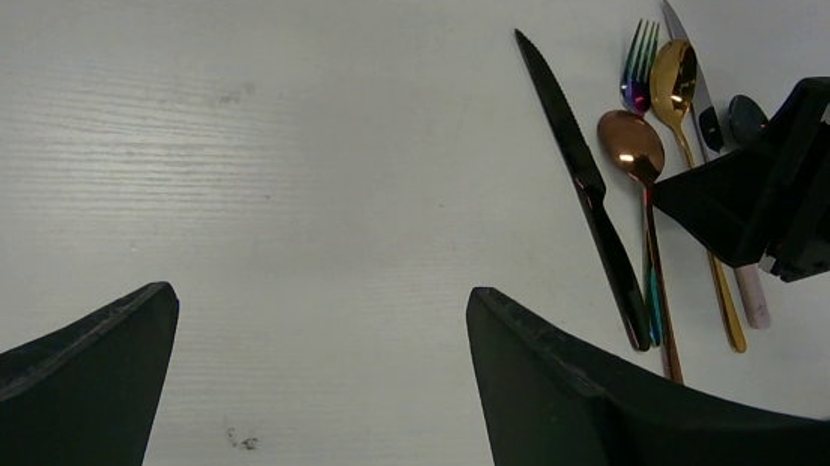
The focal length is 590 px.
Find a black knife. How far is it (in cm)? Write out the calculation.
Position in the image: (591, 190)
Edge pixels: (536, 48), (649, 347)
Apparent size = sqrt((649 - 536)**2 + (347 - 48)**2) = 320 px
Actual size ~ 19.9 cm
Distance = focal length * actual size / apparent size = 590 * 19.9 / 320 = 36.7 cm
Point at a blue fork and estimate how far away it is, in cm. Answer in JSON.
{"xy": [635, 84], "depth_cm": 38.6}
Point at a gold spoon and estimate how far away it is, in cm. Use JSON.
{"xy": [674, 69], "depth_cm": 37.5}
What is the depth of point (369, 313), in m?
0.326
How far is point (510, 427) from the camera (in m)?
0.114
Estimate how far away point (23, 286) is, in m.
0.289
